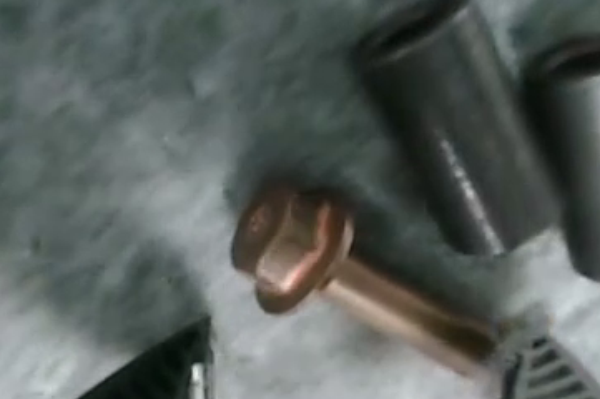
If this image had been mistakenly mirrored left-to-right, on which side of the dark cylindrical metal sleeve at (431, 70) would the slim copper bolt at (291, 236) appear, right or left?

right

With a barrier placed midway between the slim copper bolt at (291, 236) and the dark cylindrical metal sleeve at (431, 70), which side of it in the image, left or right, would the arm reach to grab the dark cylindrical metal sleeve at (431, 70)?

right

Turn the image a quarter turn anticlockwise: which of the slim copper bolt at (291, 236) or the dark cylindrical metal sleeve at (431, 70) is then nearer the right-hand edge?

the slim copper bolt

